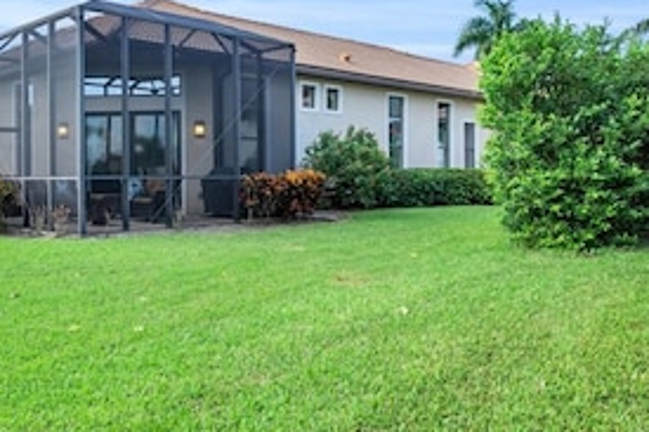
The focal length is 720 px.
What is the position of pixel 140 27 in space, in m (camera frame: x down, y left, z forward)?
(-3.47, 3.36, 12.55)

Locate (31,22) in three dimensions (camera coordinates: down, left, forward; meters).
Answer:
(-3.44, 5.15, 11.76)

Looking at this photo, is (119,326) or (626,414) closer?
(626,414)

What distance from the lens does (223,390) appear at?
3839mm

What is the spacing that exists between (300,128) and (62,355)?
44.1 feet

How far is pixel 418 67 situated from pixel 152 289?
1977cm

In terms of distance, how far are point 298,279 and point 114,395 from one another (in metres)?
3.70

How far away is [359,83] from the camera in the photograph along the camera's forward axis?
62.4 feet

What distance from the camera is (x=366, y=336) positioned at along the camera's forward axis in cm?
501

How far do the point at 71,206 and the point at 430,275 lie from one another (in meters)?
7.38

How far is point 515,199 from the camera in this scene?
30.6ft

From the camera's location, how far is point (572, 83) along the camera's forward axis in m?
9.39

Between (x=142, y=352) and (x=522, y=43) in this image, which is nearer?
(x=142, y=352)

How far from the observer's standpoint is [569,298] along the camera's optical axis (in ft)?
20.7

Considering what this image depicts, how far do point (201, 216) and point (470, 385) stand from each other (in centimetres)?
1195

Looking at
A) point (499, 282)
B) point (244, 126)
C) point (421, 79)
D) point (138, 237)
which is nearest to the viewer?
point (499, 282)

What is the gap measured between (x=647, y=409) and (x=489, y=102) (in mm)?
6373

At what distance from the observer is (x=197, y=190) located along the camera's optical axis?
1577 centimetres

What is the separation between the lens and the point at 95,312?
18.1 feet

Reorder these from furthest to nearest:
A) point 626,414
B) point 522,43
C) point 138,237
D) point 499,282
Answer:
point 138,237 → point 522,43 → point 499,282 → point 626,414

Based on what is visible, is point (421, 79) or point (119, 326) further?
point (421, 79)

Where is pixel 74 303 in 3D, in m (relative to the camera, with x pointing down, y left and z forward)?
(0.75, 2.13, 5.85)

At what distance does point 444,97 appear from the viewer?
22.6m
